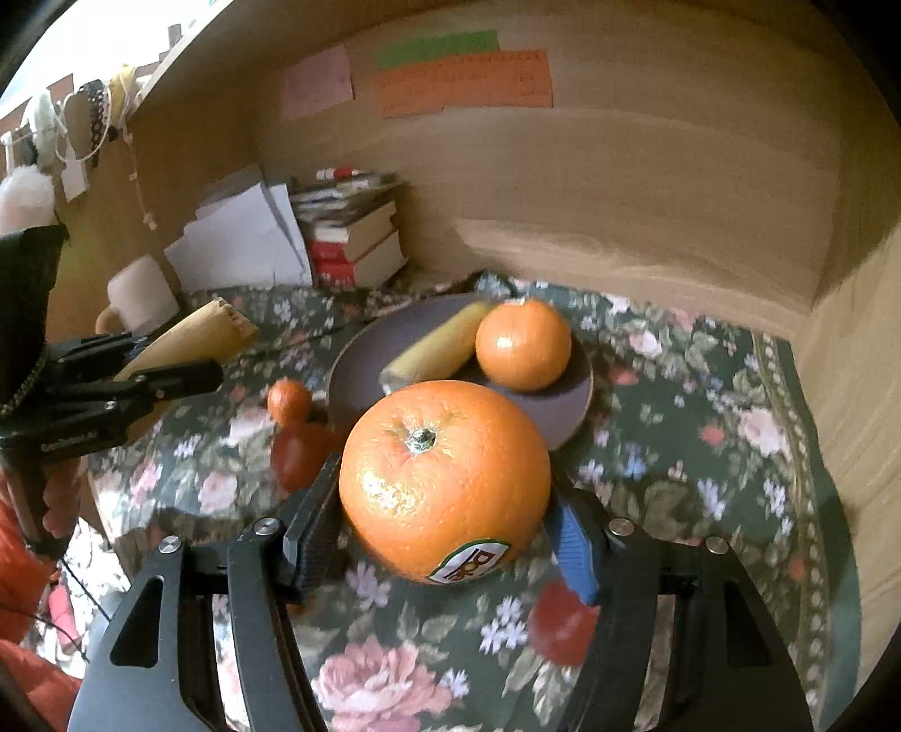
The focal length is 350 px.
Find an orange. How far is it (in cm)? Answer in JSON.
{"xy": [522, 345], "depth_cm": 21.3}
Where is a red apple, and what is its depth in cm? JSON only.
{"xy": [296, 450], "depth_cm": 17.9}
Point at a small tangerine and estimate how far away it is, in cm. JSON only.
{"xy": [289, 397], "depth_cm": 23.6}
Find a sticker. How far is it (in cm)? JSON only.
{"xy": [470, 562], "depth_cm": 7.9}
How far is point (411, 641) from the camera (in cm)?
13.1
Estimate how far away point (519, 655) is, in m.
0.12
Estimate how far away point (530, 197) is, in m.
0.32
